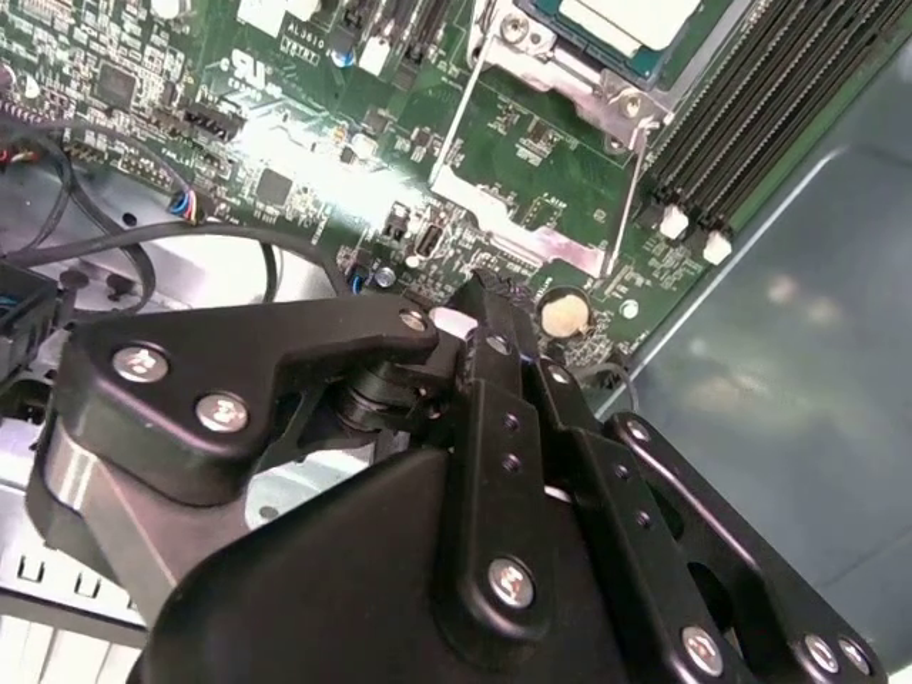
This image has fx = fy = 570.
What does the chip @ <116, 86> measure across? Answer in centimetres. 1.2 centimetres
